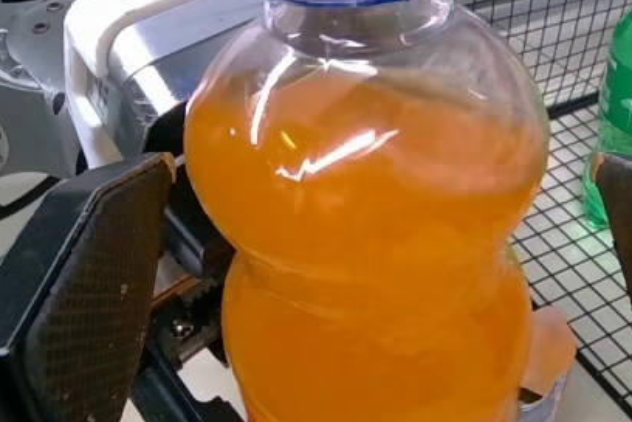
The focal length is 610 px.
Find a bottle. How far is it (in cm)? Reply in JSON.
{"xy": [367, 217], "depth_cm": 8.0}
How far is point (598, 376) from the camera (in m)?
0.251
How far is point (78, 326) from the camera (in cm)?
6.5
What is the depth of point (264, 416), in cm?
11.1
